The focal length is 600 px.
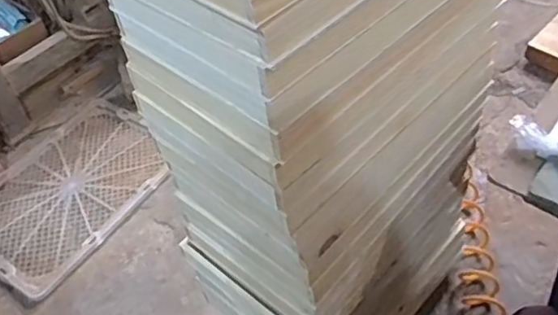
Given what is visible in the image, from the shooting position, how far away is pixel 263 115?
1.658ft

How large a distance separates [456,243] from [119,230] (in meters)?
0.690

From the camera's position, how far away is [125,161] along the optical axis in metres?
1.411

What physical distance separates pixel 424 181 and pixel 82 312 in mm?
736

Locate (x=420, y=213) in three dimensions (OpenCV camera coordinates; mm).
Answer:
(202, 77, 857)

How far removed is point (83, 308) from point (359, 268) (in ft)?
2.188

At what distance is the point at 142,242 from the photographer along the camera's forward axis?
50.02 inches

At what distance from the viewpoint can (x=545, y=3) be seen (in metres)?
1.607

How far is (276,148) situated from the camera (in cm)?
52.1

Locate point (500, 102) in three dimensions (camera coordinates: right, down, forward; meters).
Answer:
(0.530, -0.136, 1.411)

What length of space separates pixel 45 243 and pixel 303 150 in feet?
3.048

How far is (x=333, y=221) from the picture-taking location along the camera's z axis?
0.663m

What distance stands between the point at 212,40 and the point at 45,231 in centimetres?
96.5

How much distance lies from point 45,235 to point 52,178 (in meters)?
0.163

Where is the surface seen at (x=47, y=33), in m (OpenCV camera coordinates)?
(-0.591, -0.319, 1.500)

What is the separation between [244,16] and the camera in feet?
1.429

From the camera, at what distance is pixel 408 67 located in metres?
0.625

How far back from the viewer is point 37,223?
132.9 centimetres
